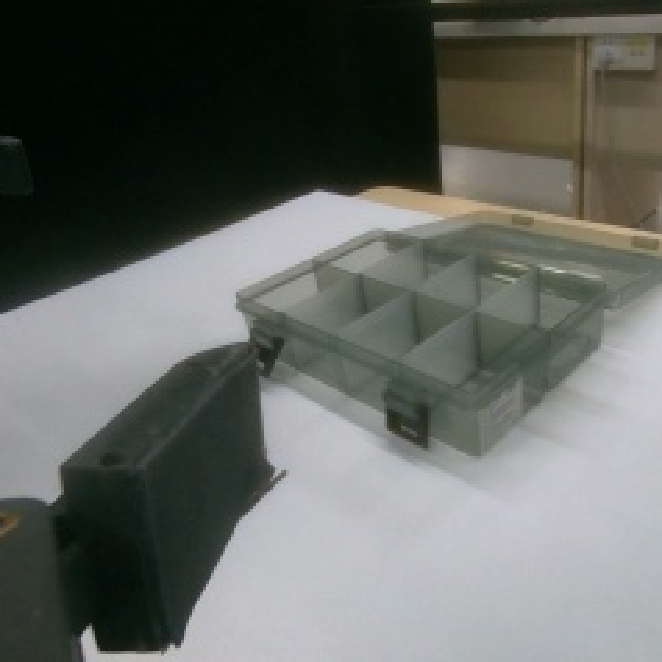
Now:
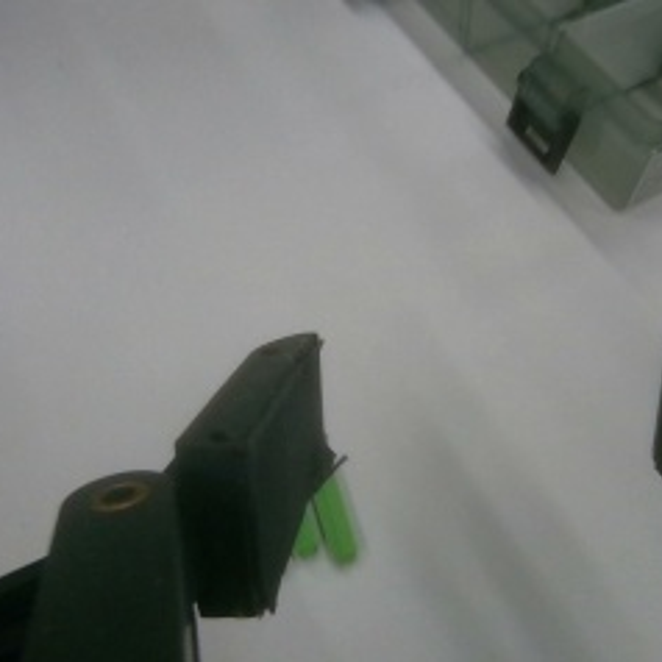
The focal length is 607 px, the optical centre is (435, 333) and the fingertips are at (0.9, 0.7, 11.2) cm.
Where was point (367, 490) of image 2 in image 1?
out of view
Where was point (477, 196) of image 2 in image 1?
[380, 480]
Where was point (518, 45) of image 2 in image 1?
[379, 379]
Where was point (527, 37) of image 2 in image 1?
[383, 373]
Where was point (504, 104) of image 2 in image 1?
[381, 416]
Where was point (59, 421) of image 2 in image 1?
out of view
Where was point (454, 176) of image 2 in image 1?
[361, 472]
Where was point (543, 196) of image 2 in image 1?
[426, 464]
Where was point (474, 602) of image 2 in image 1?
out of view
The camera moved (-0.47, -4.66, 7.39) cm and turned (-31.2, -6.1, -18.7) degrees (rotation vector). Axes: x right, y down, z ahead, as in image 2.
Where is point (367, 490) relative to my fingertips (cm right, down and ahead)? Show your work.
Match in image 1: out of view, so can't triangulate
Depth by eye ≈ 16.0 cm
Right of the camera = (x - centre x) * depth / focal length = (367 - 435) * 16.0 / 607 = -1.8 cm
Down from the camera = (y - centre y) * depth / focal length = (490 - 333) * 16.0 / 607 = 4.1 cm
Offset = (right, down, depth) - fingertips = (-1.8, 4.1, 16.0) - (0.9, 0.7, 11.2) = (-2.7, 3.4, 4.8) cm
Between the fingers? no
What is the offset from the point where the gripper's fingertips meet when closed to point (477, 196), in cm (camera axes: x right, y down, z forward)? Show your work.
Match in image 1: (380, 480)
Lens distortion: small
Without the rotation = (380, 480) rotated by (31.2, 6.1, 18.7) degrees = (455, 131)
Shift in y = 131 - 196 = -65 px
Pixels from centre = 131 - 333 = -202 px
Depth = (focal length * move down - pixels from centre * move ahead) / shift = (607 * (-4.66) - (-202) * 7.39) / (-65) = (-2828.62 - (-1492.78)) / (-65) = -1335.84 / (-65) = 20.6 cm
Right of the camera = (x - centre x) * depth / focal length = (477 - 435) * 20.6 / 607 = 1.4 cm
Down from the camera = (y - centre y) * depth / focal length = (196 - 333) * 20.6 / 607 = -4.6 cm
Offset = (right, down, depth) - fingertips = (1.4, -4.6, 20.6) - (0.9, 0.7, 11.2) = (0.5, -5.3, 9.4) cm
Between the fingers? no
